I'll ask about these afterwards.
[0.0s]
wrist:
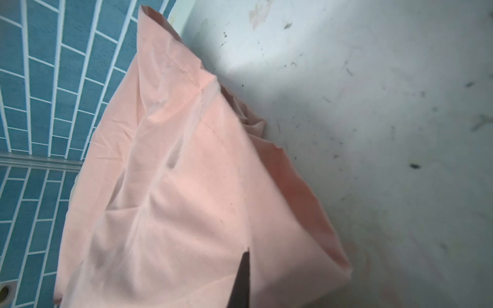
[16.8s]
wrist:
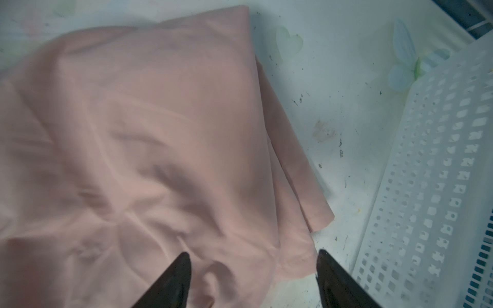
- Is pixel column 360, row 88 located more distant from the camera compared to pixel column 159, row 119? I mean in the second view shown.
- yes
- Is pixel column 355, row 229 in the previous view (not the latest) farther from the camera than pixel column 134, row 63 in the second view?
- no
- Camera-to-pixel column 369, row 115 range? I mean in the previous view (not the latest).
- 0.075 m
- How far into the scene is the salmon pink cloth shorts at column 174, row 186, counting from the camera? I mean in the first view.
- 0.138 m
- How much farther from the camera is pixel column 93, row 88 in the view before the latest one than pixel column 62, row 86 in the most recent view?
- 0.298 m
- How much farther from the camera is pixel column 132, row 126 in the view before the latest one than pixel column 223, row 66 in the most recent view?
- 0.129 m
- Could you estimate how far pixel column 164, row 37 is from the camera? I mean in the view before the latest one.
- 0.177 m
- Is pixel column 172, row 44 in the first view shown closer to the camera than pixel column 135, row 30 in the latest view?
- no
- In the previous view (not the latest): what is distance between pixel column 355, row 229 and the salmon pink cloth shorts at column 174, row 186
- 0.123 m
